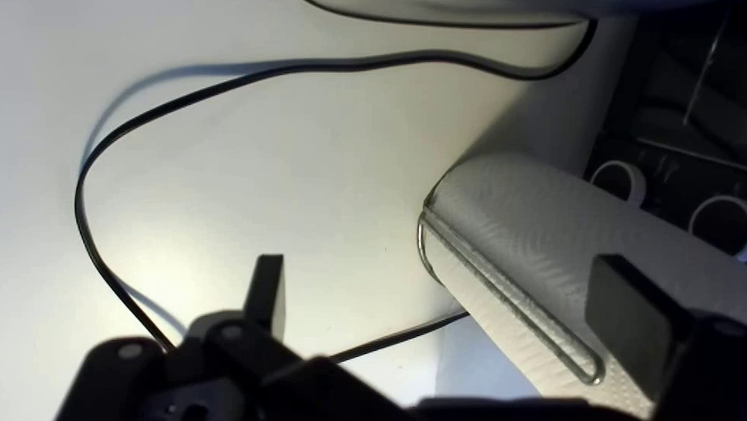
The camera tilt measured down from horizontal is 65 degrees.
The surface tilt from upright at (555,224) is 1 degree.
